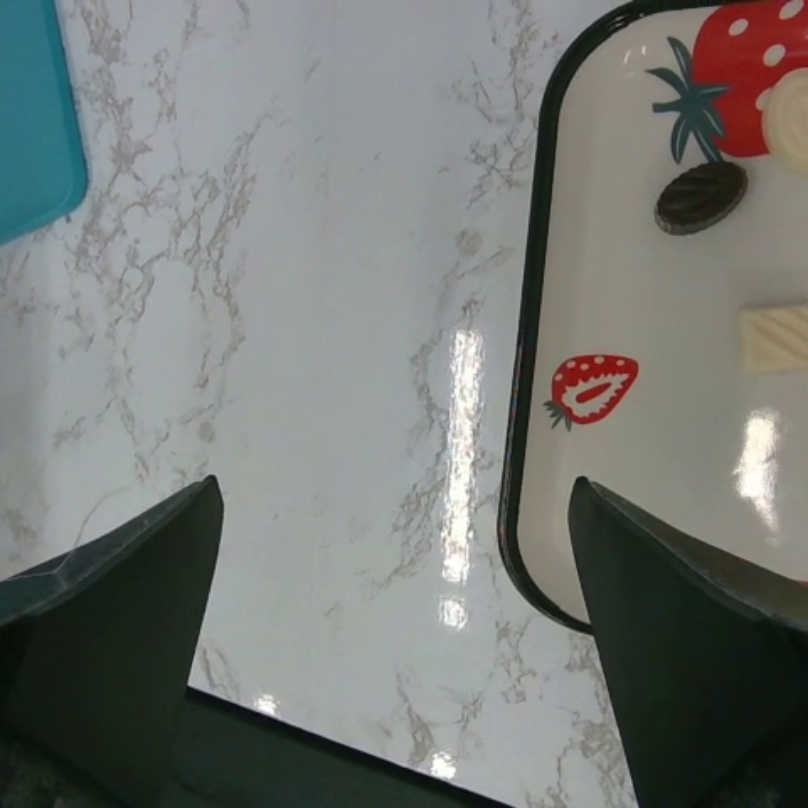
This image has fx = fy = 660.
(1) Bucketing x into two bins where bin 0 is the left half, which does the whitish square fall in, column 0 or column 1?
Solution: Column 1.
(2) As the wrist camera sees it, which direction, left or right, takes the gripper away from contact with the whitish square?
Solution: Left.
(3) For a person standing where the camera is and facing the same way, which hand, right or left, is farther from the whitish round?
Solution: Left.
(4) Suppose the lens faces south horizontally: is the whitish round more to the east or west of the image centre?
Solution: West.
